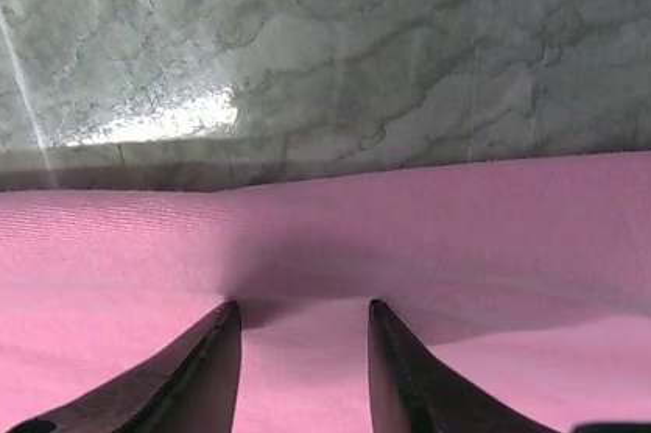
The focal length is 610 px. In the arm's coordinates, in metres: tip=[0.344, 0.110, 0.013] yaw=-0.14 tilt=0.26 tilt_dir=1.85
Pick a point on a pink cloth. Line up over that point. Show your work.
Pink cloth: pixel (608, 285)
Going straight down, the gripper lands at: (305, 306)
Offset right in the image ≈ 0.070 m
Offset up in the image ≈ 0.013 m
Image right, in the arm's axes = (cos(yaw), sin(yaw)) = (cos(-0.14), sin(-0.14)) = (0.990, -0.140)
Image up, in the arm's axes = (-sin(yaw), cos(yaw)) = (0.140, 0.990)
Move = offset right × image right + offset up × image up = 0.070 × (0.990, -0.140) + 0.013 × (0.140, 0.990) = (0.071, 0.003) m
Goal = tip + move = (0.344, 0.110) + (0.071, 0.003) = (0.415, 0.113) m
Length of the move = √(0.071² + 0.003²) = 0.071 m
Lined up before the move (within 0.02 m)? 0.071 ≥ 0.02, so no
